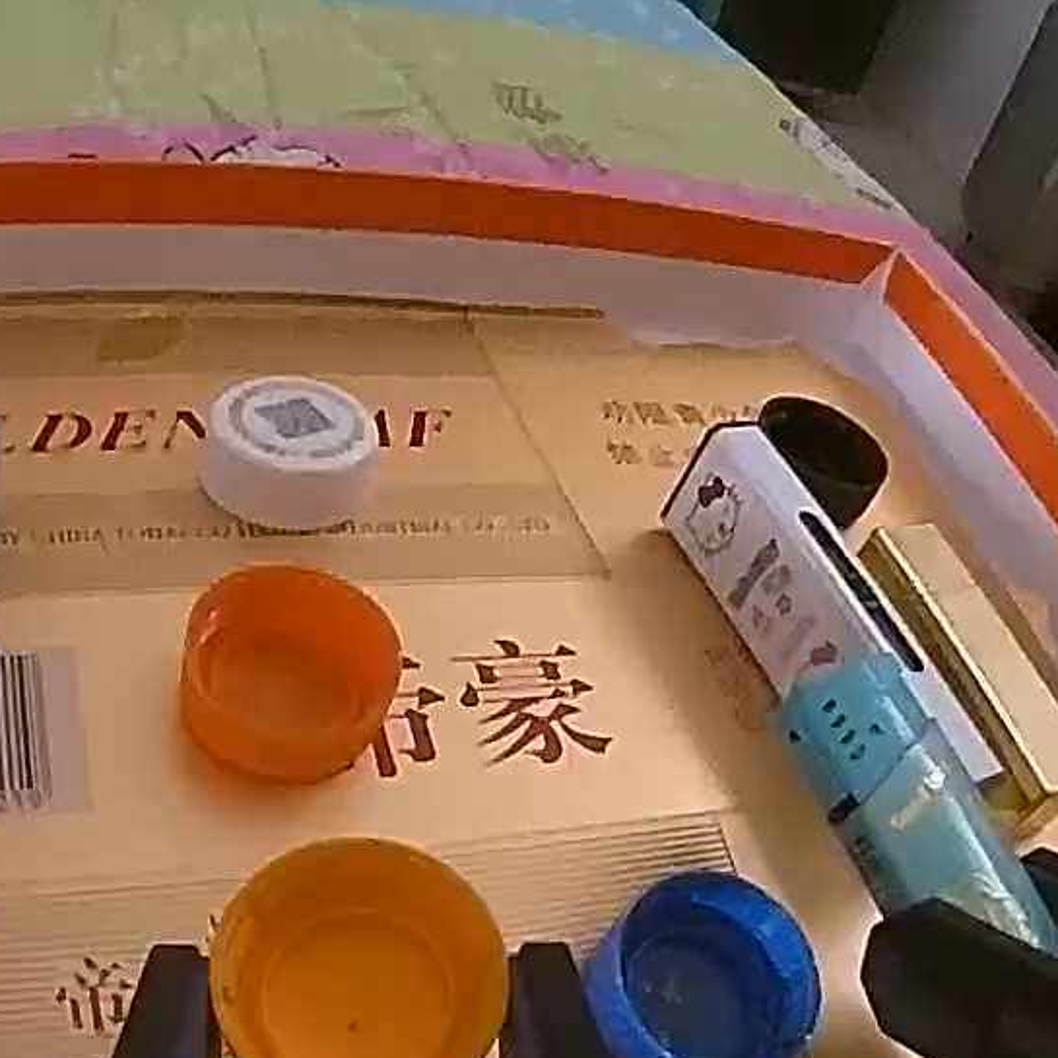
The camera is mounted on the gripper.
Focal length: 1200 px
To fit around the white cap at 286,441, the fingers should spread 28 millimetres.
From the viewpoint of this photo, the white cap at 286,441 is 194 millimetres away.
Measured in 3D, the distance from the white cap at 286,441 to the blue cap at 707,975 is 107 millimetres.
